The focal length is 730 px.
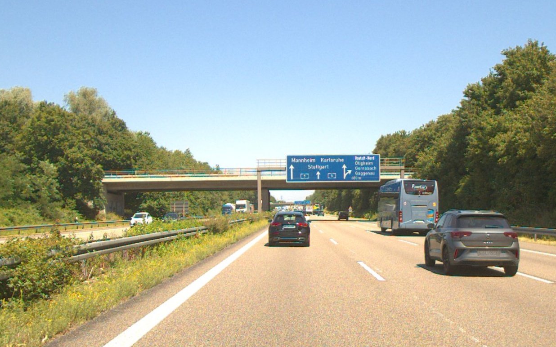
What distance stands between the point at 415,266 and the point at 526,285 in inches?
195

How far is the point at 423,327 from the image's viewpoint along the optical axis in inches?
376

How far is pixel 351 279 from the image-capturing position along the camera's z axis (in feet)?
53.6

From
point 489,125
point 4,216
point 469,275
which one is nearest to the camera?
point 469,275

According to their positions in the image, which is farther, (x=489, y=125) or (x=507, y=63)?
(x=507, y=63)

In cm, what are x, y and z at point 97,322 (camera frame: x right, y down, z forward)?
(-246, 193, 996)

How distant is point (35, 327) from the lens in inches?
355

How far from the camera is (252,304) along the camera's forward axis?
12.0m

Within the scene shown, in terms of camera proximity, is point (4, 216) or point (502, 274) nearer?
point (502, 274)

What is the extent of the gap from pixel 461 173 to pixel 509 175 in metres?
20.9

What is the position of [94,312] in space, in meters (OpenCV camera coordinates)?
(-2.62, 1.90, 10.45)

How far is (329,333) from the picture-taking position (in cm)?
904

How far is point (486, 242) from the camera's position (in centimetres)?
1580

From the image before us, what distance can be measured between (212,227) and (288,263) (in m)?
16.6

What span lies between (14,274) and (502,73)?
6279cm

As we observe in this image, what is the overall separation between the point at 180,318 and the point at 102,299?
1657mm

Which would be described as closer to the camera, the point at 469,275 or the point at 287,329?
the point at 287,329

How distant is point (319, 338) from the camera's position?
8719 mm

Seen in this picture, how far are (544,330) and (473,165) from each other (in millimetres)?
59624

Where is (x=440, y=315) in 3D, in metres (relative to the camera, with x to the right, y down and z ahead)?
(2.43, 2.03, 10.68)

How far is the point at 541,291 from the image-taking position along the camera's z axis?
46.3 feet

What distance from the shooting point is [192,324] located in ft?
32.1

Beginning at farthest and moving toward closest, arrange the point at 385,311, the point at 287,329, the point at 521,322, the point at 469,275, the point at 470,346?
the point at 469,275 > the point at 385,311 > the point at 521,322 > the point at 287,329 > the point at 470,346
